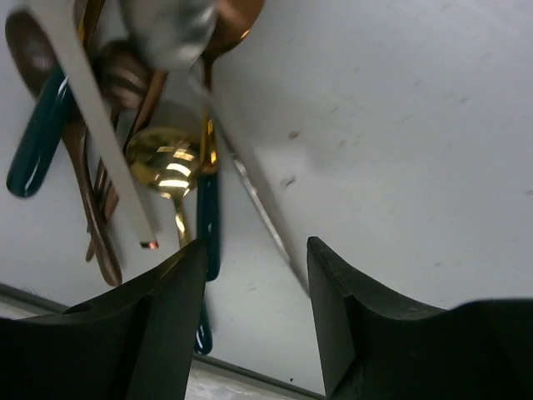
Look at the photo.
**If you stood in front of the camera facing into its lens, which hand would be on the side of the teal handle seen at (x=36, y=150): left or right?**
right

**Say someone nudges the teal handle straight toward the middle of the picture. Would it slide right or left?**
right

